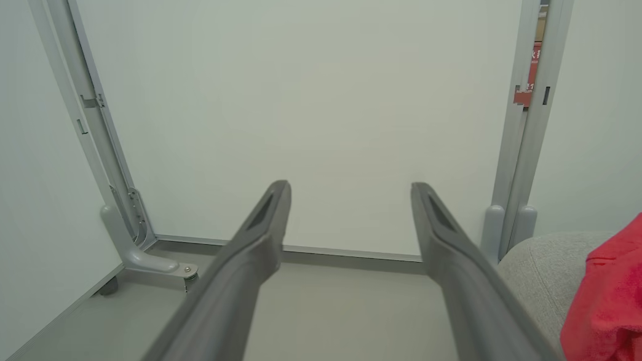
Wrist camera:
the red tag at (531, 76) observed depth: 539 millimetres.
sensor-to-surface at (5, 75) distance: 554 millimetres.
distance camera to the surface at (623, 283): 230 millimetres.
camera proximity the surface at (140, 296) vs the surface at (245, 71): The surface at (245, 71).
